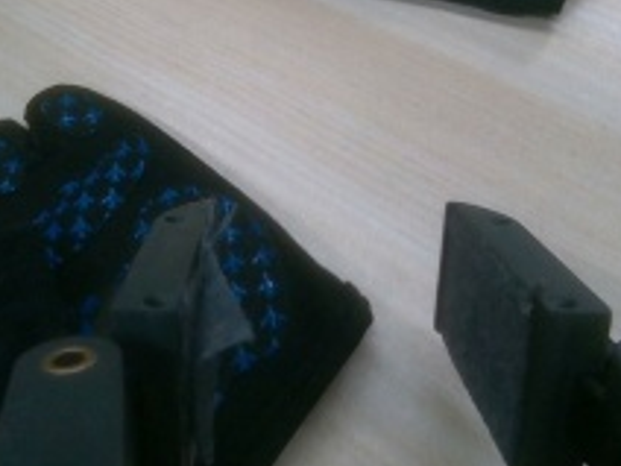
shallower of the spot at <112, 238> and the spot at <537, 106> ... The spot at <112, 238>
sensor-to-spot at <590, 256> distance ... 13.4 centimeters
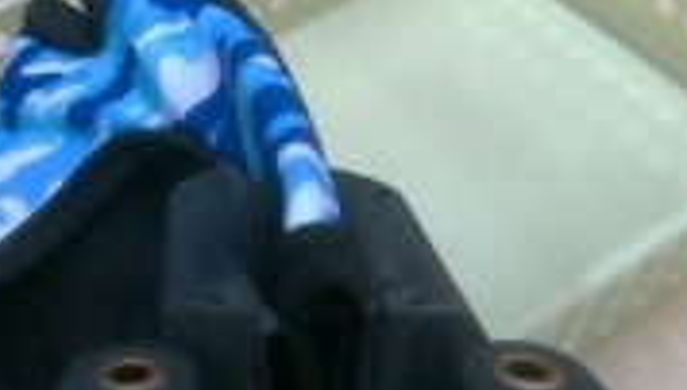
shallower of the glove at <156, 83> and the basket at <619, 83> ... The glove
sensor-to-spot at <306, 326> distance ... 8.0 centimeters
